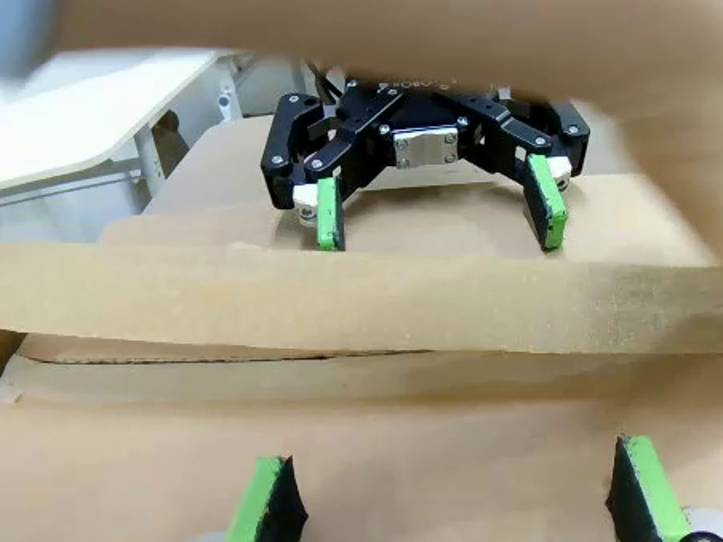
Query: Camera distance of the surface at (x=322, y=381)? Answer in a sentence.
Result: From the lens, the surface at (x=322, y=381) is about 0.197 m away.
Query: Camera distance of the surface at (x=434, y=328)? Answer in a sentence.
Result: From the lens, the surface at (x=434, y=328) is about 0.184 m away.
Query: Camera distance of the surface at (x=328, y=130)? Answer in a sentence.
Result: From the lens, the surface at (x=328, y=130) is about 0.261 m away.
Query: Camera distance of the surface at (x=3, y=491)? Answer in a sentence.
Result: From the lens, the surface at (x=3, y=491) is about 0.161 m away.
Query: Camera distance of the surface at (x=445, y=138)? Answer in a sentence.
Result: From the lens, the surface at (x=445, y=138) is about 0.242 m away.
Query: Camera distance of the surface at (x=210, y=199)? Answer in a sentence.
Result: From the lens, the surface at (x=210, y=199) is about 0.564 m away.
